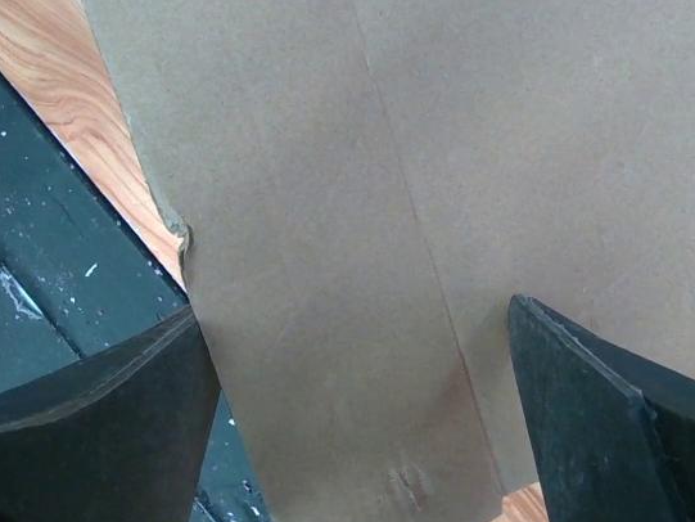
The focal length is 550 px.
1. How far off is the spot at (134, 451) from whoever took this picture? I need it in cm. Leave out the unit.
9.1
2. depth of the box at (630, 130)
I need it in cm. Leave out the unit.
15.0
3. Taking the spot at (185, 400) as the closer one, how much farther is the spot at (432, 139)? I need it in cm. Leave out the unit.
2.9
4. Between the spot at (401, 482) and the spot at (536, 441), which is at greater depth?
spot at (401, 482)
5. How far does the spot at (265, 229) lie from the point of view of this shot? I need it in cm. Leave out the unit.
13.5
6. Range to the spot at (247, 244)? I need it in cm. Leave out the unit.
13.4
7. How much distance lies between the box at (630, 130) and the spot at (432, 139), point to point? I need it in cm. Leave out the unit.
5.8
